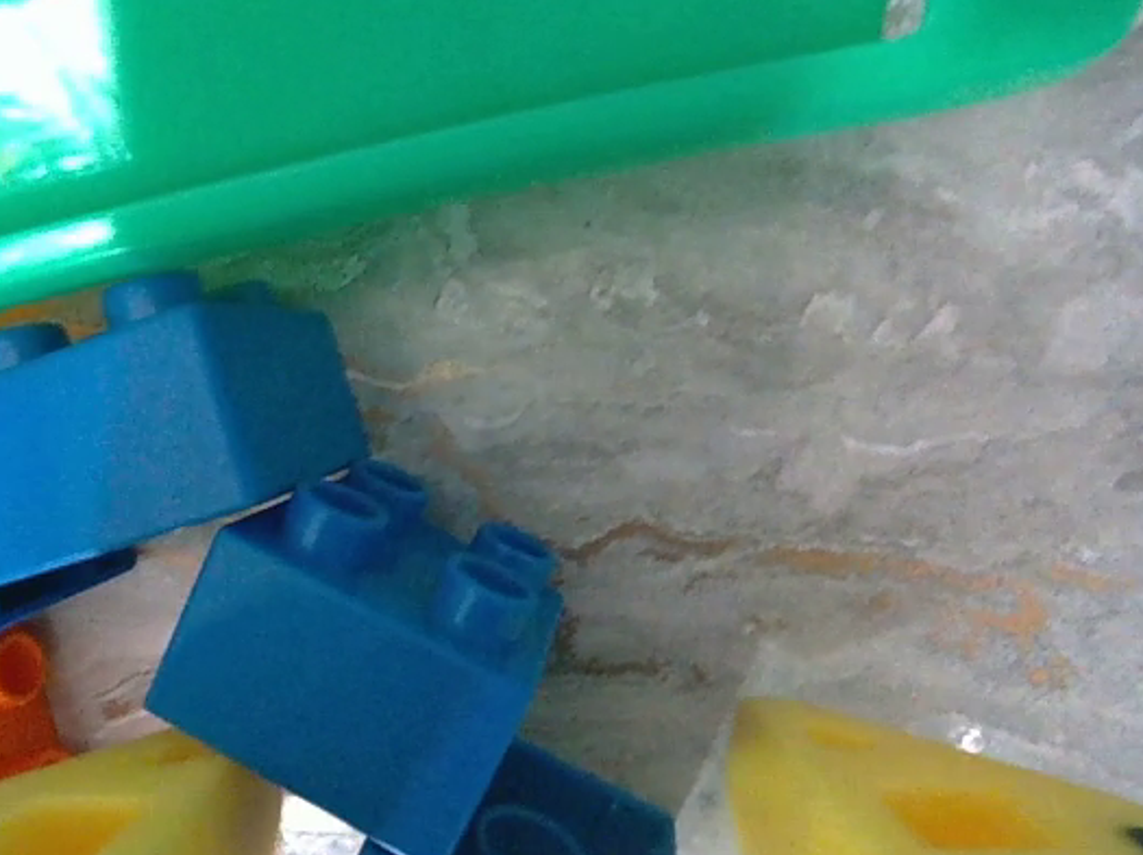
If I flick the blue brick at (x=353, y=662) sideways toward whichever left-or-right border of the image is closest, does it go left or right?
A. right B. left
B.
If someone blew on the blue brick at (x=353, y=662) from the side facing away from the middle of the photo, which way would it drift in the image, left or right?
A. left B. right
B.
